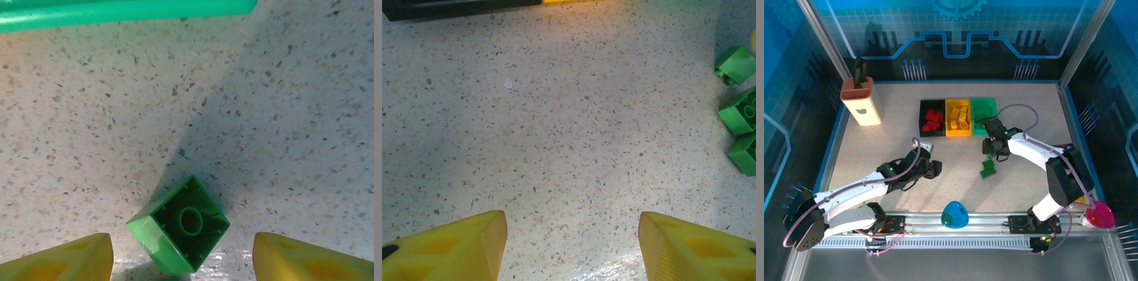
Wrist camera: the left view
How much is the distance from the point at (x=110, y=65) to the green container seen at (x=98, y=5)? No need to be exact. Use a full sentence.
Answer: The vector from the point at (x=110, y=65) to the green container seen at (x=98, y=5) has a length of 4 centimetres.
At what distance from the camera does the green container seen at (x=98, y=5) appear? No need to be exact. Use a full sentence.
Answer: The green container seen at (x=98, y=5) sits 10 centimetres from the camera.
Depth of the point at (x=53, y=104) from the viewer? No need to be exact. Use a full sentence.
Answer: The point at (x=53, y=104) has a depth from the camera of 14 centimetres.
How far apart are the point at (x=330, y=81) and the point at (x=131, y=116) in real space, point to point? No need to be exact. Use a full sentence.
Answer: The 3D distance between the point at (x=330, y=81) and the point at (x=131, y=116) comes to 10 centimetres.
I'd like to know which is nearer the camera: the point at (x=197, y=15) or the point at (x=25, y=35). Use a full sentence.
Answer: Measured from the camera, the closer of the point at (x=197, y=15) and the point at (x=25, y=35) is the point at (x=197, y=15).
